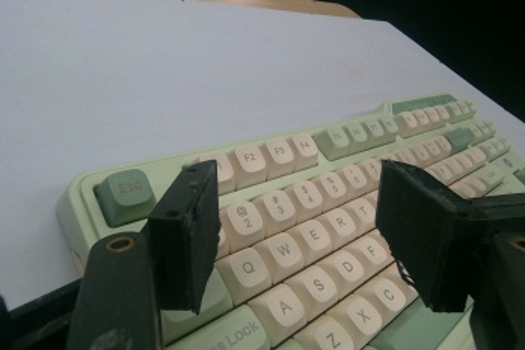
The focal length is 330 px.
Compared with the green Esc key, is the keyboard seen at 311,299 on the right or the left in the picture?
right
With the gripper fingers opening to 30 mm, is the green Esc key too wide to fit between them? Answer yes or no.
No
To bring the keyboard seen at 311,299 over to the green Esc key, does the robot need to move it down or up in the image?
up
